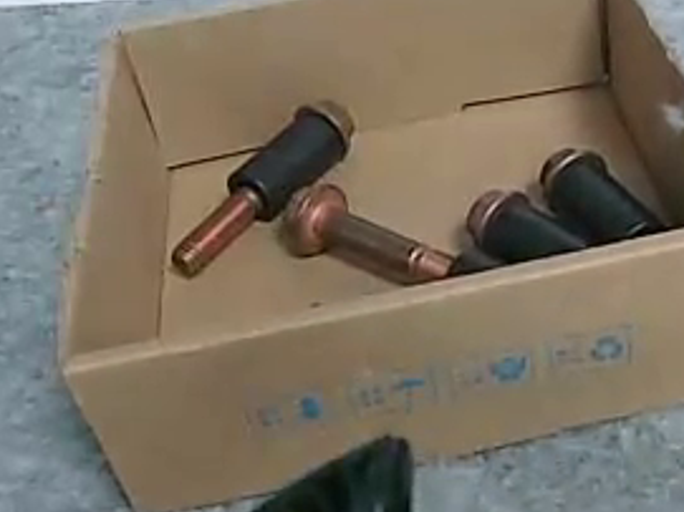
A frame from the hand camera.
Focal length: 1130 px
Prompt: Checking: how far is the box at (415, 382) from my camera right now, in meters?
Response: 0.247

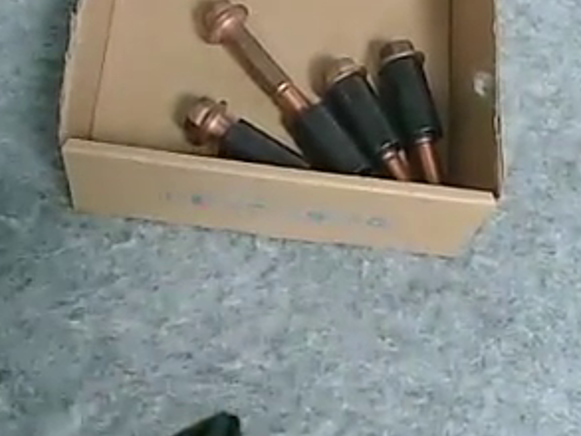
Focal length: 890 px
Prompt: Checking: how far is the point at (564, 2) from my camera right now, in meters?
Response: 0.421

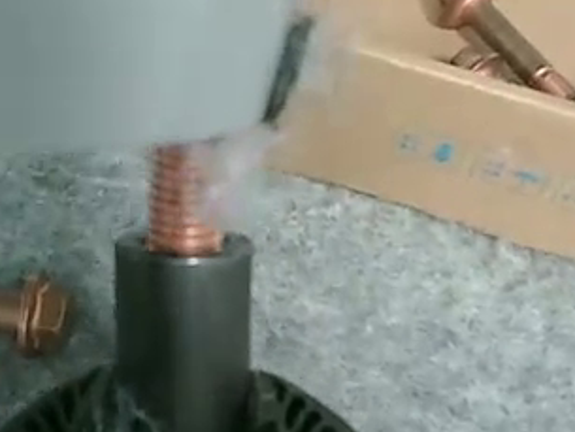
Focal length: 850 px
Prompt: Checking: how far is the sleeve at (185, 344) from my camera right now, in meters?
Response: 0.109

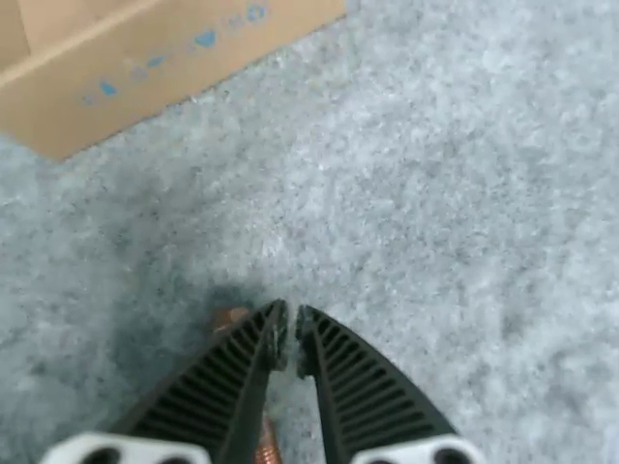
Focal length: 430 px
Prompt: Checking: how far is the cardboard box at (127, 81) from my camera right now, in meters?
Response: 0.178

